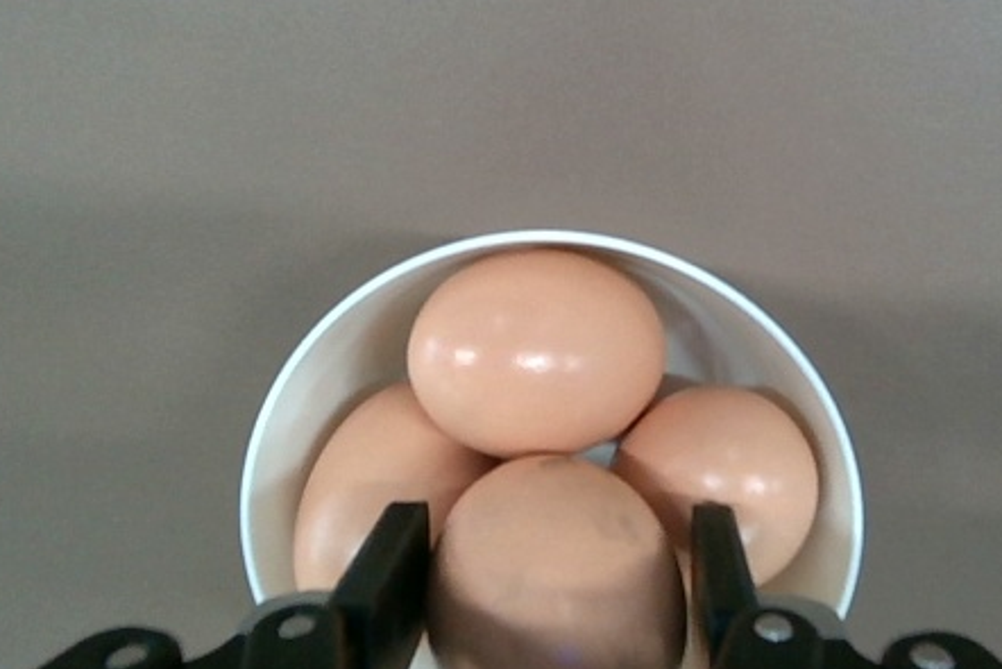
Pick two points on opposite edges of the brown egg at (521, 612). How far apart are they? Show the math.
True size ≈ 4.2 cm
Opposite edges: (429, 612), (683, 612)
Size in the image = 683 − 429 = 254 px
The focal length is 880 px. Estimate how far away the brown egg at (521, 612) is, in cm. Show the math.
Depth = focal length × true size ÷ size in the image = 880 × 4.2 ÷ 254 = 14.6 cm
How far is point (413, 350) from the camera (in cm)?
16.6
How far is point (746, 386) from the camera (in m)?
0.194
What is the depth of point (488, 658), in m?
0.134
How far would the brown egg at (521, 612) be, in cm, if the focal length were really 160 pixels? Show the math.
Depth = focal length × true size ÷ size in the image = 160 × 4.2 ÷ 254 = 2.6 cm
